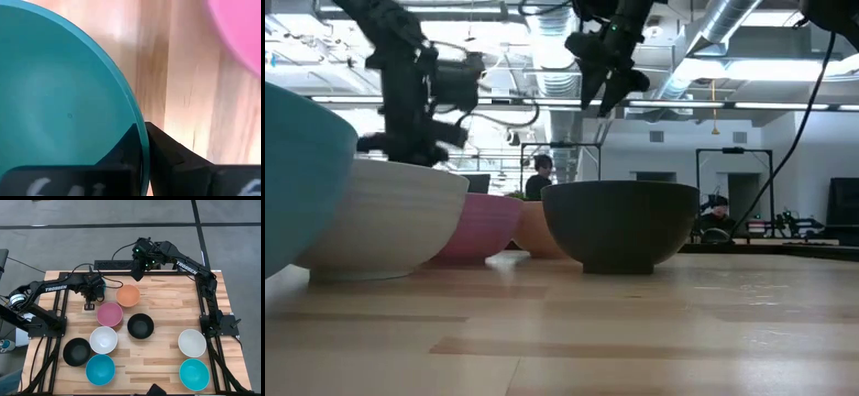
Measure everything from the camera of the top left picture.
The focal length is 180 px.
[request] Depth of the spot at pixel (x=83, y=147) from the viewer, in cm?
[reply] 13 cm or so.
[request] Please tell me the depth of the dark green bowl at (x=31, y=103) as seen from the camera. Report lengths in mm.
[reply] The depth is 125 mm.
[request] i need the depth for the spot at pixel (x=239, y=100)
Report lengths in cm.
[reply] I'd estimate 17 cm.
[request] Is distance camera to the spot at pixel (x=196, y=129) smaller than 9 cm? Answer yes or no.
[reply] No.
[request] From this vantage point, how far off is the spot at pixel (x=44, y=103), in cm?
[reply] Roughly 13 cm.
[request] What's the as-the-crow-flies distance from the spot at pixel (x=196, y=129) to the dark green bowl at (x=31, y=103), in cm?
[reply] It's about 15 cm.
